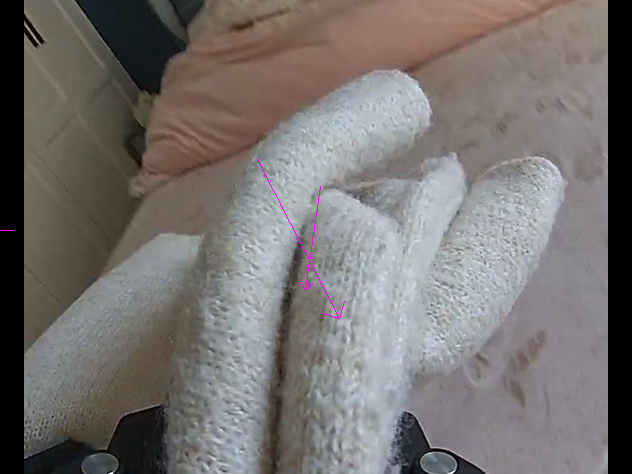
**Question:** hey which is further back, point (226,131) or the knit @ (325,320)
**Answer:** point (226,131)

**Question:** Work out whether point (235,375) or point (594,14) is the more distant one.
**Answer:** point (594,14)

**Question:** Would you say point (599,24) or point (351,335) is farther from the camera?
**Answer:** point (599,24)

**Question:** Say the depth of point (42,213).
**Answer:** 60.6 inches

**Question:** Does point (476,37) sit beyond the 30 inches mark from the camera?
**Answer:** yes

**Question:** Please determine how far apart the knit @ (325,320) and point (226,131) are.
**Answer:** 44.1 inches

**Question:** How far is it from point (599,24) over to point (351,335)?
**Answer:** 42.3 inches

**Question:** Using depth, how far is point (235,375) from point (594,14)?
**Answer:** 45.4 inches

